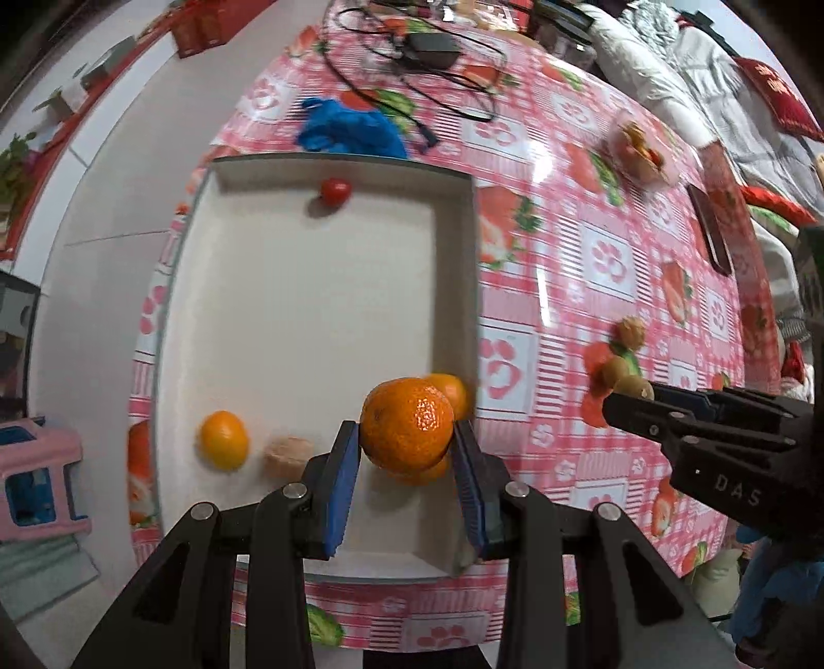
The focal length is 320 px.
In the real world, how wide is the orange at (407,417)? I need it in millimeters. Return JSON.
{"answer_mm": 35}

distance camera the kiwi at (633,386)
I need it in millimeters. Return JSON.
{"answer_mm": 151}

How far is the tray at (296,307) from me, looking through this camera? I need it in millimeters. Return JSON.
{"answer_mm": 213}

